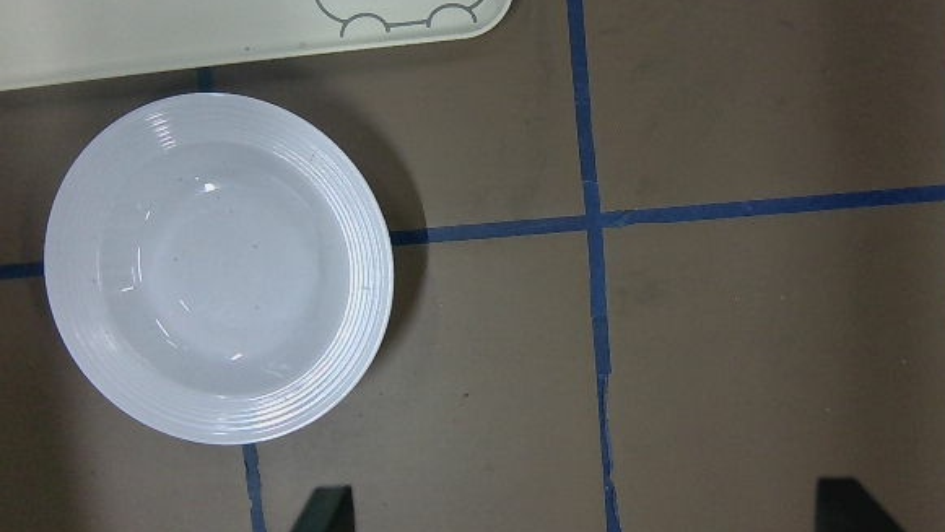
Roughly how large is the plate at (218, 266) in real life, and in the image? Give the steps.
Actual span ≈ 22.3 cm
Edge pixels: (92, 141), (345, 395)
Apparent span = √((345 − 92)² + (395 − 141)²) = 359 px
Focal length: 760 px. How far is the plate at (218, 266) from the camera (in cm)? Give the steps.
Depth = focal length × actual span / apparent span = 760 × 22.3 / 359 = 47.2 cm
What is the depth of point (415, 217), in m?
0.497
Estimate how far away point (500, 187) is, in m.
0.493
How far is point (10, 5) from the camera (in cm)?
49.2
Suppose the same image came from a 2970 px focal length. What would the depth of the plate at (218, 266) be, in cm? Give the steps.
Depth = focal length × actual span / apparent span = 2970 × 22.3 / 359 = 184.5 cm
